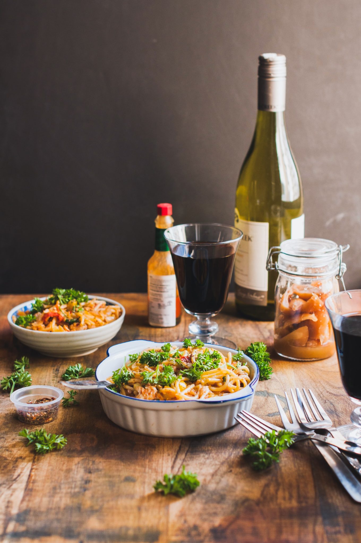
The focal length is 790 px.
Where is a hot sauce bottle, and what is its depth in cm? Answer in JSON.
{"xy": [162, 276], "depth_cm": 90.4}
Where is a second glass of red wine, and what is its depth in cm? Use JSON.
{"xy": [203, 273], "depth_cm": 83.1}
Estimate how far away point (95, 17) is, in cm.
104.5
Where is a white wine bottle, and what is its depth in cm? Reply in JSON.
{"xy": [267, 194], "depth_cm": 93.4}
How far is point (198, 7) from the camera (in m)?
1.038
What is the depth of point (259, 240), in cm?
91.7
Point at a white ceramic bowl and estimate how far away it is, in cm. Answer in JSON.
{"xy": [170, 410], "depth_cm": 67.0}
